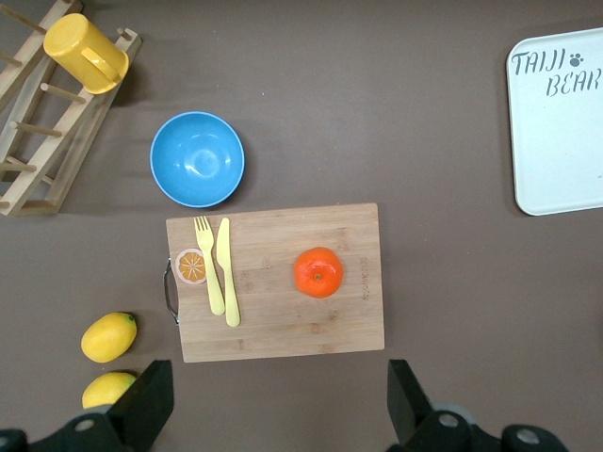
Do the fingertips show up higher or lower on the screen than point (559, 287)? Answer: In the image, the fingertips appear lower than point (559, 287).
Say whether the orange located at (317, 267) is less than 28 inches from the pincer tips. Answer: Yes.
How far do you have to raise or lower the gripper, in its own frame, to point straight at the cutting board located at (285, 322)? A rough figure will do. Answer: The TCP, moving up or down in gripper coordinates to center on the cutting board located at (285, 322), needs to go 12 centimeters down.
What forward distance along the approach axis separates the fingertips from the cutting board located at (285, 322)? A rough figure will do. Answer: In the gripper's forward direction, the gap from the tips to the cutting board located at (285, 322) measures 41 centimeters.
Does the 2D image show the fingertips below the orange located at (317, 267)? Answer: Yes.
